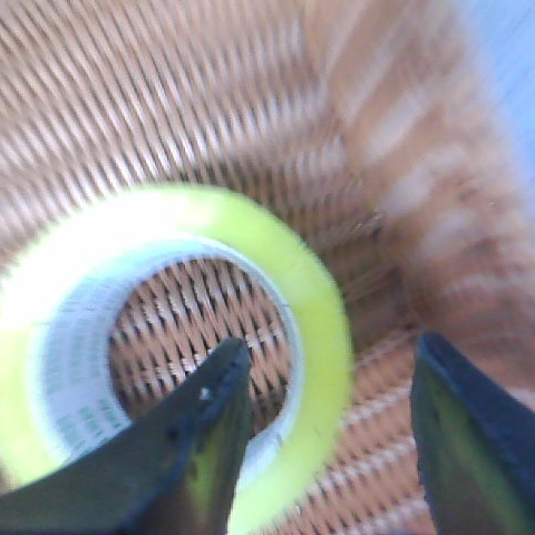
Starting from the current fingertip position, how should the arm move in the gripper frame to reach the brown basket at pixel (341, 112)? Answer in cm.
Right by 0.8 cm, then up by 4.4 cm, then forward by 13.4 cm
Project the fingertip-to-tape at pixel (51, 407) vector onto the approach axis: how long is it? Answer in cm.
Approx. 5.2 cm
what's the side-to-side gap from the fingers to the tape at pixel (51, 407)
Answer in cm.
Left by 8.7 cm
